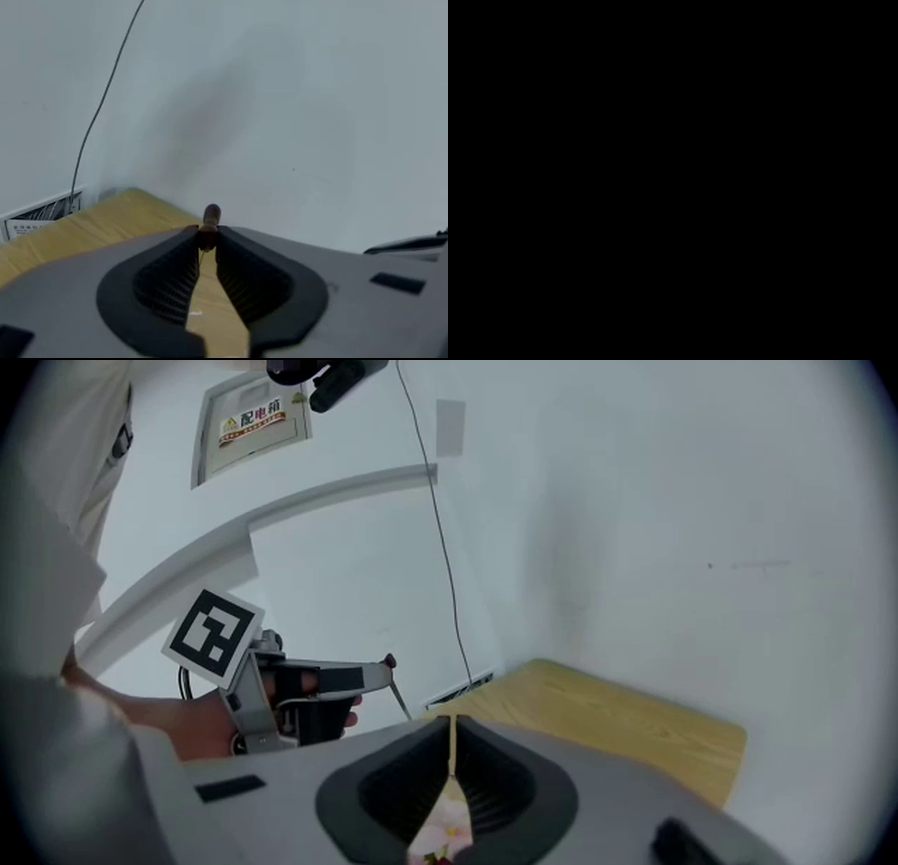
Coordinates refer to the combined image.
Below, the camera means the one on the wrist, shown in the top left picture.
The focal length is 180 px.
(1) What's the difference between how far the point at <341, 80> is and how far the spoon at <209, 218> is from the camera? A rough figure will do.
Solution: Around 0.31 m
(2) What's the difference between how far the point at <68, 183> is and how far the point at <205, 6> is from the camera? A rough figure will do.
Solution: Around 0.07 m
(3) What's the difference between how far the point at <165, 203> is and how far the point at <159, 229> is from the camera? A rough figure will do.
Solution: Around 0.13 m
(4) Calculate the distance from the point at <341, 80> to the spoon at <209, 218>. A rough figure will do.
Solution: Around 0.57 m
(5) is the point at <205, 152> further away than 0.8 m from cam
Solution: No
(6) The point at <198, 108> is how far from the camera? A rough figure will do.
Solution: Around 0.52 m
(7) Distance of the point at <159, 229> relative to the point at <205, 152>? A rough figure will do.
Solution: Around 0.27 m
(8) Based on this photo, what's the distance between the point at <68, 183> and the point at <198, 108>? A rough figure will do.
Solution: Around 0.51 m
